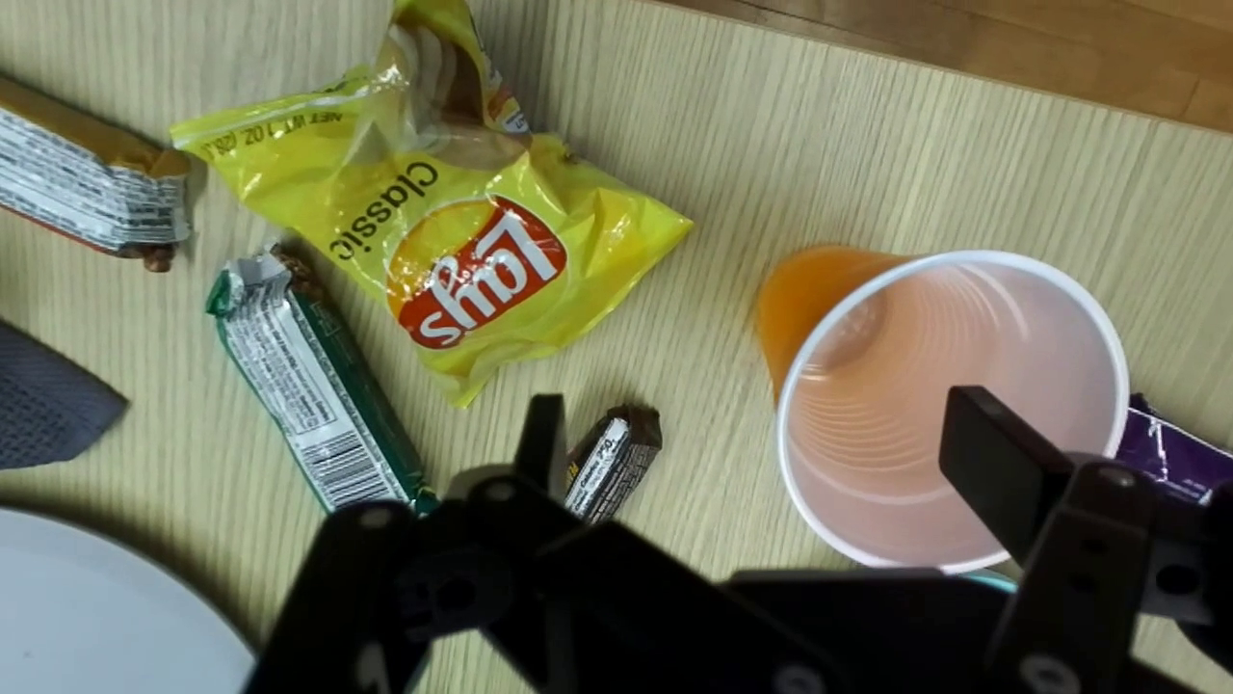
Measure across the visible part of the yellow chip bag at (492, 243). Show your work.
True size ~ 11.6 cm
Endpoints: (332, 86), (584, 332)
Size in pixels = sqrt((584 - 332)**2 + (332 - 86)**2) = 352 px
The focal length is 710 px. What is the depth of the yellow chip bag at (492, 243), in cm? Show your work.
Depth = focal length * true size / size in pixels = 710 * 11.6 / 352 = 23.4 cm
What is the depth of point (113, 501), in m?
0.319
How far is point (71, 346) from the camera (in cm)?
29.8
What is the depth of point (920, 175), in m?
0.279
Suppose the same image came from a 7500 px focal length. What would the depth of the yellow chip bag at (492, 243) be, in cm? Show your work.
Depth = focal length * true size / size in pixels = 7500 * 11.6 / 352 = 247.2 cm
